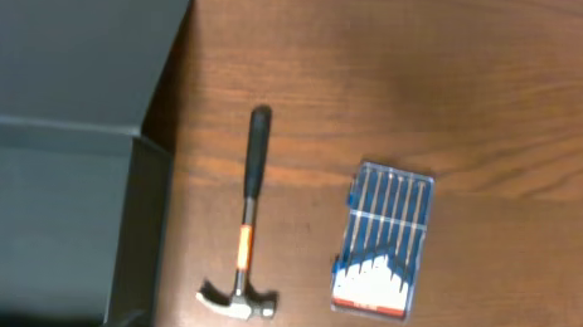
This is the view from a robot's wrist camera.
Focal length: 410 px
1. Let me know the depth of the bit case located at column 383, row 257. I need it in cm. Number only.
37.2
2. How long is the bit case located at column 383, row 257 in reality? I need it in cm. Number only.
13.4
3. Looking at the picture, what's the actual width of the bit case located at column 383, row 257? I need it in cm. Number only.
7.3
